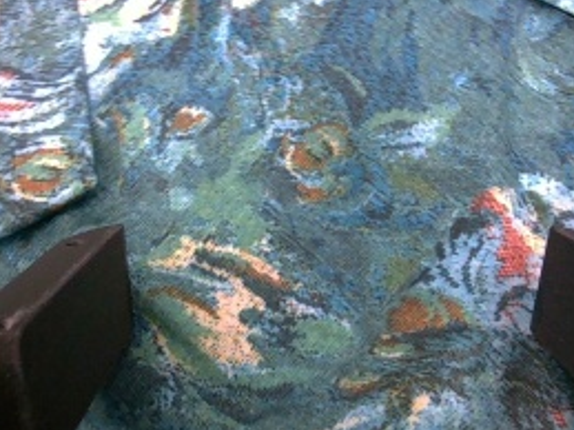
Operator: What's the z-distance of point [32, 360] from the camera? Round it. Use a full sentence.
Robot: The image puts point [32, 360] at a depth of 6cm.
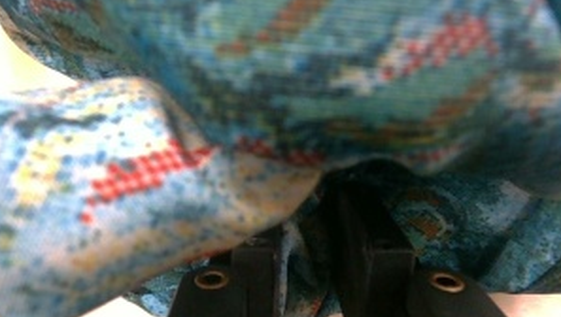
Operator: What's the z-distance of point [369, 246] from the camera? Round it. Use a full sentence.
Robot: The image puts point [369, 246] at a depth of 7cm.
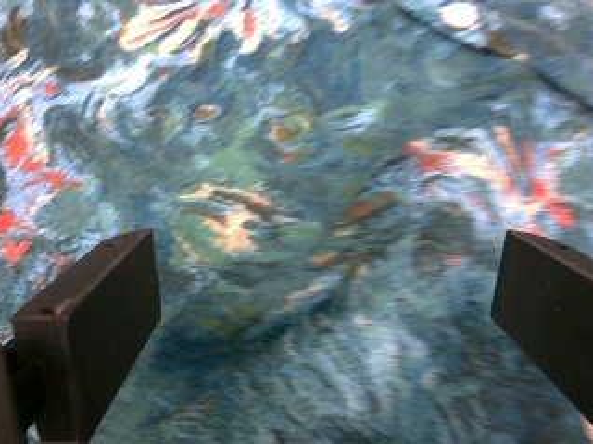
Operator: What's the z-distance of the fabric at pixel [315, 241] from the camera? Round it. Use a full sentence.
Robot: The image puts the fabric at pixel [315, 241] at a depth of 12cm.
